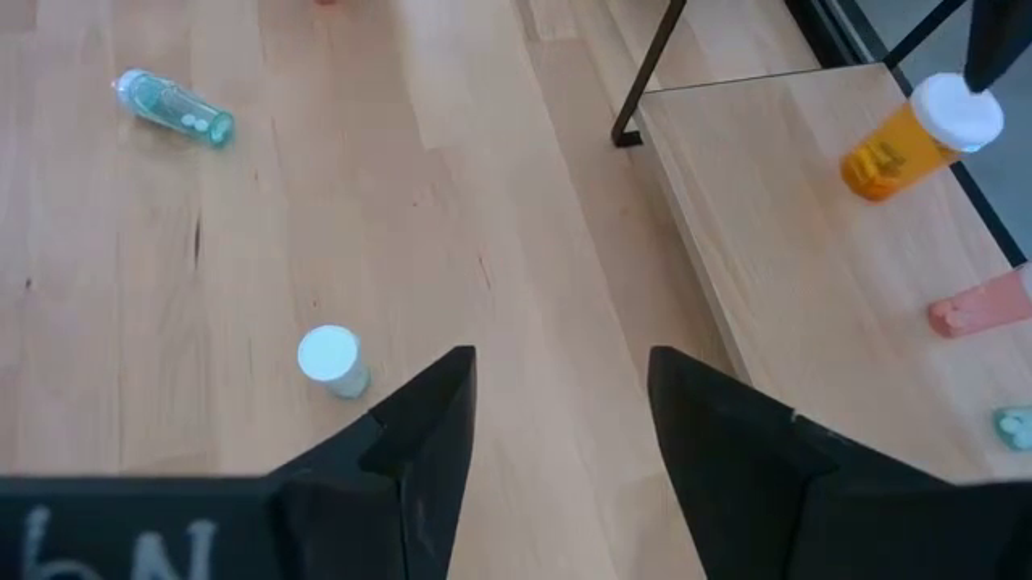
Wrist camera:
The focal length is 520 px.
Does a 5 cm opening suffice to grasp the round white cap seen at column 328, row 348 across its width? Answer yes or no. Yes
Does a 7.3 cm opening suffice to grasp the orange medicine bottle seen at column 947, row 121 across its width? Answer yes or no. Yes
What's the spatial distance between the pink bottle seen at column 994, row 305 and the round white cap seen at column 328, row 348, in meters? About 0.33 m apart.
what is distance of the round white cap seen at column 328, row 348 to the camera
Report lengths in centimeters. About 24 cm.
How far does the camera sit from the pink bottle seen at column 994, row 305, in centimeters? About 27 cm.
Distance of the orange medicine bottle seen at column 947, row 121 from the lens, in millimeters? It's 266 mm away.
